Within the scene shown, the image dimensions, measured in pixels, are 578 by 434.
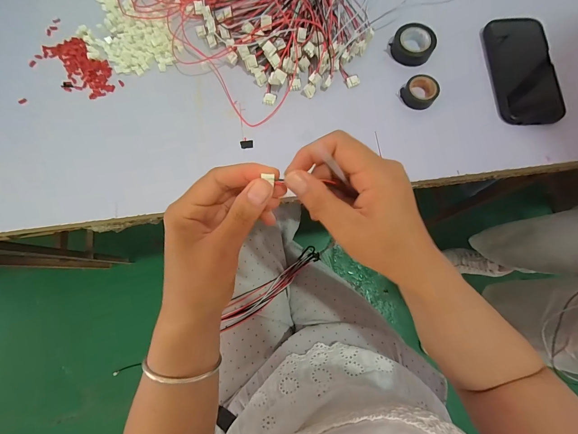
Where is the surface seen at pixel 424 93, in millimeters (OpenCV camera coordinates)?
(198, -181, 405)

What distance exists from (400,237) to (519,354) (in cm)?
20.4

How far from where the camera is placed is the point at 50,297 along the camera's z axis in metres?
1.26

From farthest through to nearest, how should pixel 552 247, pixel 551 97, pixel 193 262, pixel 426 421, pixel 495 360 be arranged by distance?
pixel 552 247 > pixel 551 97 > pixel 495 360 > pixel 426 421 > pixel 193 262

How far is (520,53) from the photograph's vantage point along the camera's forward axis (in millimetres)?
422

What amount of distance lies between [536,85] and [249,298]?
21.99 inches

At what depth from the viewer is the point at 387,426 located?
0.779 ft

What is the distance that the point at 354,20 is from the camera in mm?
420

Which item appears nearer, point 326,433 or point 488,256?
point 326,433

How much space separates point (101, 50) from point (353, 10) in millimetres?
392

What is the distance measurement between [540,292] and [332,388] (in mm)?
724

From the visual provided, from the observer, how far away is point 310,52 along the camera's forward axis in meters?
0.40

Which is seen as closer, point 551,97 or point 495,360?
point 495,360

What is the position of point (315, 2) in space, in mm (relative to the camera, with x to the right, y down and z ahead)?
(40, -323, 415)

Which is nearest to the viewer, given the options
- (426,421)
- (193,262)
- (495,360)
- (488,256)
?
(193,262)

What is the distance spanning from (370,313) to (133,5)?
0.66 meters

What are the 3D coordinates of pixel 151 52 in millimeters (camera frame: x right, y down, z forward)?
(-210, -251, 422)

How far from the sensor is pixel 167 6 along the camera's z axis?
17.40 inches

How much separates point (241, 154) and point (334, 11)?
0.846 feet

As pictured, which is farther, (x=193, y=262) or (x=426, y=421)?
(x=426, y=421)

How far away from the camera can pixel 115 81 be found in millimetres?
417

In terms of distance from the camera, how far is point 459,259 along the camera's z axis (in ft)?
3.57

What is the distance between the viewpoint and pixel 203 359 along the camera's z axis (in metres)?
0.24
